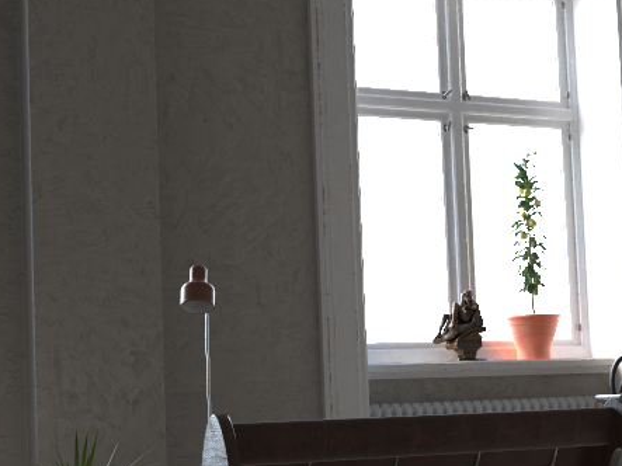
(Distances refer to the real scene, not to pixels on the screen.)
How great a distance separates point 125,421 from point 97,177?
2.95ft

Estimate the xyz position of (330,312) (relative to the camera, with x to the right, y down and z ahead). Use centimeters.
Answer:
(8, 32, 507)

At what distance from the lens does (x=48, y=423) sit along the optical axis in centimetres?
443

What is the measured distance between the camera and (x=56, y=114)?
461 centimetres

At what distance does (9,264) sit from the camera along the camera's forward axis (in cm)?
467

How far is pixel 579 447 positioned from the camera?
145 centimetres

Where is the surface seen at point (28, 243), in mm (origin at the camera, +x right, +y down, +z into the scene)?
(-1022, 42, 4582)

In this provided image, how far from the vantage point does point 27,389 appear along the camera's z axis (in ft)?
15.1

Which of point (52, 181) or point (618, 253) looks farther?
point (618, 253)

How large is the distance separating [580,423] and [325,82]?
390 cm

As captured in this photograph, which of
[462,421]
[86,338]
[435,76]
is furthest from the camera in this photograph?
[435,76]

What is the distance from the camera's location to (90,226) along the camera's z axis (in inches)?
181

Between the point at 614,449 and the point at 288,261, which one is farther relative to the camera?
the point at 288,261

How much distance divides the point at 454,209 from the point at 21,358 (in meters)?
2.18

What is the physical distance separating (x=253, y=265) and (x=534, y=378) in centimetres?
151

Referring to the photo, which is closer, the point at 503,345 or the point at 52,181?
the point at 52,181

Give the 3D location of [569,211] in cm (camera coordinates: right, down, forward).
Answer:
(127, -11, 606)

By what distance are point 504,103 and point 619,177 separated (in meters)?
0.67

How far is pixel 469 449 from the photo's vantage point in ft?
4.48

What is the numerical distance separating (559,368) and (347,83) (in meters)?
1.64

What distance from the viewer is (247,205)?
16.5ft

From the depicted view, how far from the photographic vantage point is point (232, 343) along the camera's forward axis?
493 cm

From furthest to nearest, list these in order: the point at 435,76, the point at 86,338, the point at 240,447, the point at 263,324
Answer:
the point at 435,76, the point at 263,324, the point at 86,338, the point at 240,447
